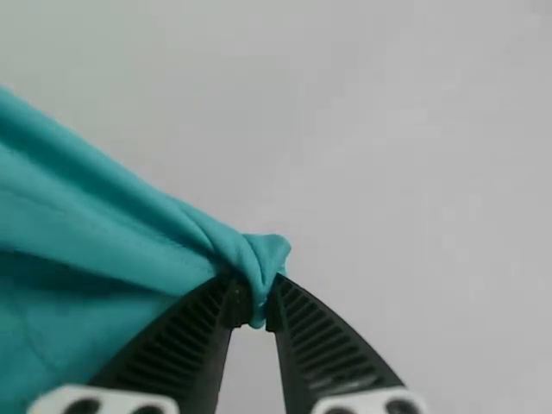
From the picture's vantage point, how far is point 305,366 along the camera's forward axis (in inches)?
3.42

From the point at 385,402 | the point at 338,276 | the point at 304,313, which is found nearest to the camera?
the point at 385,402

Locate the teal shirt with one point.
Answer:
(104,234)

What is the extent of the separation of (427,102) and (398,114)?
31 mm

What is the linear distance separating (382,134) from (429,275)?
13.5 cm

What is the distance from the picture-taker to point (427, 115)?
14.30 inches

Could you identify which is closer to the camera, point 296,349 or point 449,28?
point 296,349

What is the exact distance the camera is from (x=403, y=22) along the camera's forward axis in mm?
367

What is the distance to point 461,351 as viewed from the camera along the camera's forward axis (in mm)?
354

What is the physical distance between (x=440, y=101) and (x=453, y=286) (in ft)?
0.56

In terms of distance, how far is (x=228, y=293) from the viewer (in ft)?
0.38

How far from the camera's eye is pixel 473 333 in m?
0.36

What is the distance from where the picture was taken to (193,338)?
0.10m

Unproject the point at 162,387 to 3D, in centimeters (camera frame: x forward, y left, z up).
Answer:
(8.2, 2.5, -3.8)

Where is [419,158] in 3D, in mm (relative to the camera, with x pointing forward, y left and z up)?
(359, -125, 45)

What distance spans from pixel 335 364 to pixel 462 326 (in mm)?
316

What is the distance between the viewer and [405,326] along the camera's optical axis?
1.145 ft

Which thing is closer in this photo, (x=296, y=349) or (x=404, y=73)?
(x=296, y=349)
